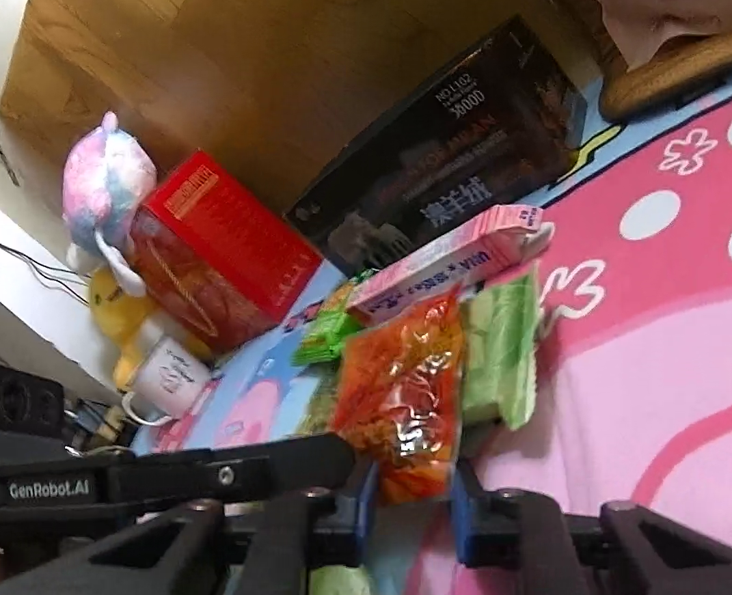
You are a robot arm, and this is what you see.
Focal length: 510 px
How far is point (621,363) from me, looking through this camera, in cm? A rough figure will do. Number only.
14
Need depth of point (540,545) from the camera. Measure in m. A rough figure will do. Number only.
0.07
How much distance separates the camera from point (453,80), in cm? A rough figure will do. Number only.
25
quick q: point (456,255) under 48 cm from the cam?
Yes.
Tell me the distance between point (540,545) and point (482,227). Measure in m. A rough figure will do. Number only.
0.18
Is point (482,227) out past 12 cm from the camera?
Yes.
